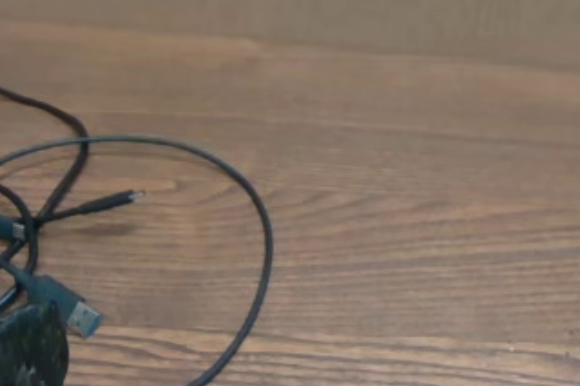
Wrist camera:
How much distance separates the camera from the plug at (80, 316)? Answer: 283 mm
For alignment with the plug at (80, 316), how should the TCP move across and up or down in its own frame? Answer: Left: 136 mm, down: 133 mm
